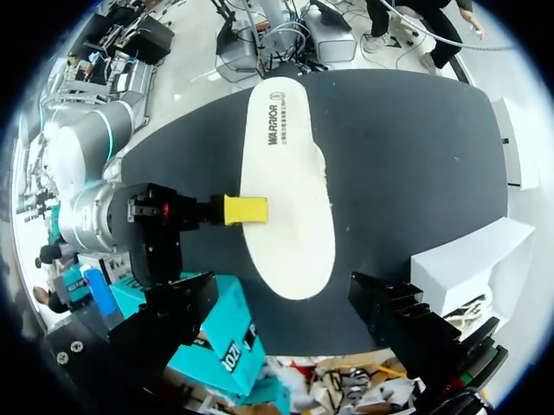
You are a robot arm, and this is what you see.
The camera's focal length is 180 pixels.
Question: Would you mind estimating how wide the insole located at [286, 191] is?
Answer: 82 mm

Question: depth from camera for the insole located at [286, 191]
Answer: 168 mm

